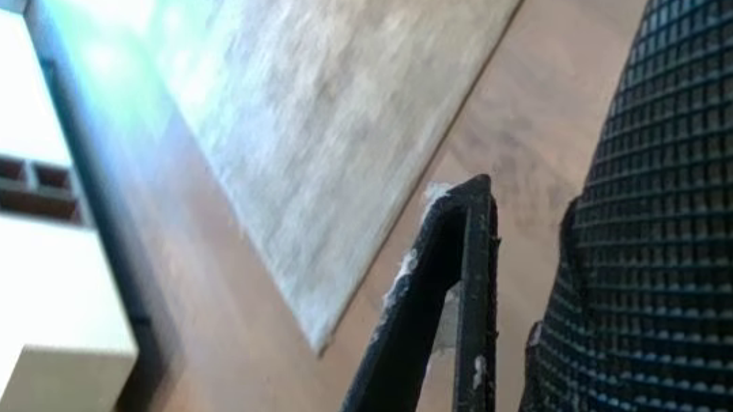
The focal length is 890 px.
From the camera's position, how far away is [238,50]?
2.654 meters

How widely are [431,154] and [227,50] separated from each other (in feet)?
3.434

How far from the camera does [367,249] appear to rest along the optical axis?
2001 millimetres

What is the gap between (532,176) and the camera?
162.8cm

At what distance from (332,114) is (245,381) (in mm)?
723

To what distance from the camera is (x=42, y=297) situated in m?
2.634

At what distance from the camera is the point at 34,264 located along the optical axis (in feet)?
8.980

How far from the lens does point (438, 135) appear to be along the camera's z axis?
1866mm

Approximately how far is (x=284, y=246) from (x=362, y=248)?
32.7 centimetres

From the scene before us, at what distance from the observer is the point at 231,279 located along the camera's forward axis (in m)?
2.463

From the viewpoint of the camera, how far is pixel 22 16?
425.7 cm

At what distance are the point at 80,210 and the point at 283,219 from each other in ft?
3.394

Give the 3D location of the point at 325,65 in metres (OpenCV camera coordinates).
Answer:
(-0.093, -0.351, 2.261)

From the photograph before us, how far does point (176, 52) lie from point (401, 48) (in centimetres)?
119.1

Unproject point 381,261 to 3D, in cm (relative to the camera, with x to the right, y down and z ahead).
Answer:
(3.8, 11.9, 189.5)

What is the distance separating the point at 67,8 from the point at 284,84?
185.0 cm

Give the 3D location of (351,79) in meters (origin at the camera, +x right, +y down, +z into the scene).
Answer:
(-0.027, -0.305, 2.162)

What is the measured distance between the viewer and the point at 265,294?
2312 millimetres
